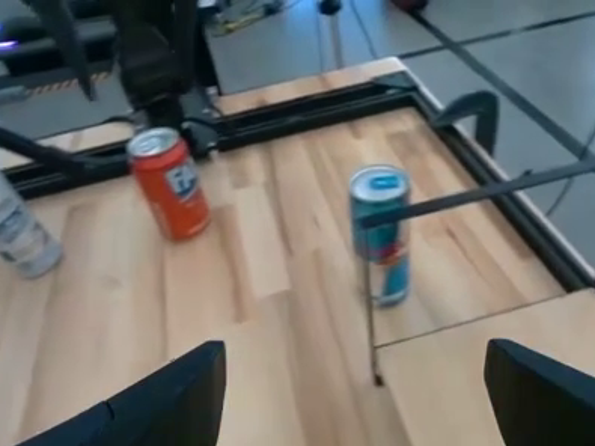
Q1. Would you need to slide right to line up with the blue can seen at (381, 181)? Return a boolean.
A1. True

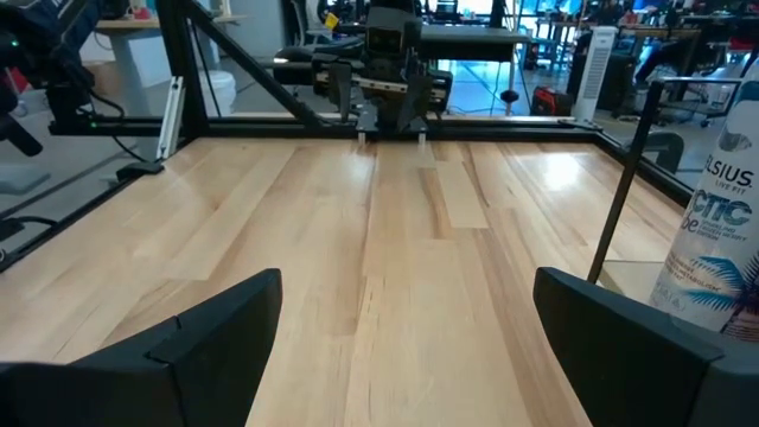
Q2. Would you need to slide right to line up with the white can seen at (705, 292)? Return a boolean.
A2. True

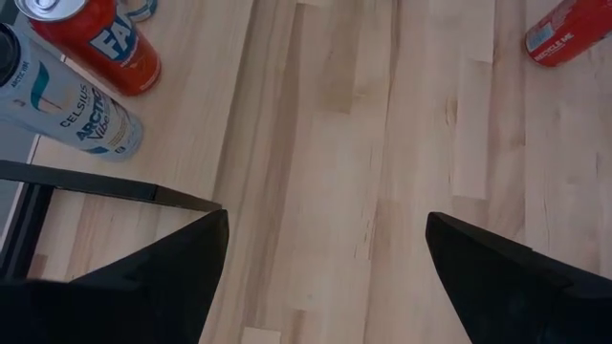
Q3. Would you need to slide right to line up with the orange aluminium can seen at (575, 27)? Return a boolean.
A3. True

